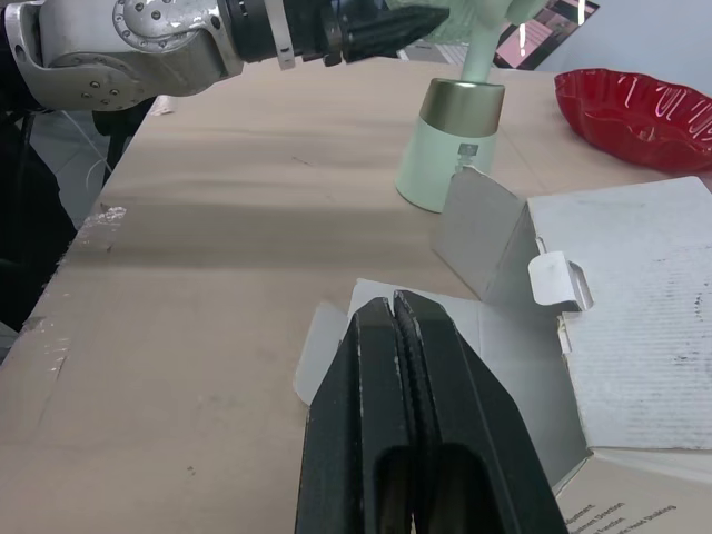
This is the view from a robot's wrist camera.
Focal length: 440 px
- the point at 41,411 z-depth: 17.3 centimetres
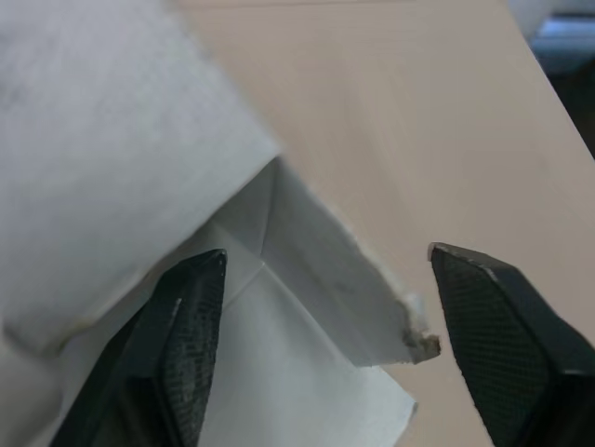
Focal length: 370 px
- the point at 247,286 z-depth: 12.3 centimetres
